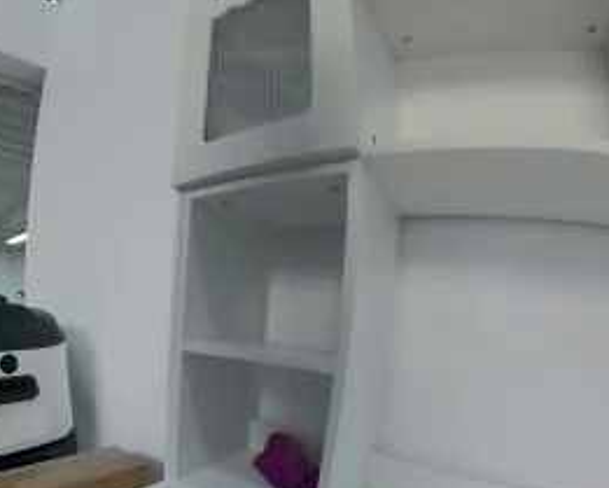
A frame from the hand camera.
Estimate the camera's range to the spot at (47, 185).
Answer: around 137.2 cm
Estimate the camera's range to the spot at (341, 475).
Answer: around 40.5 cm
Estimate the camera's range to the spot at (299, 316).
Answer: around 70.5 cm
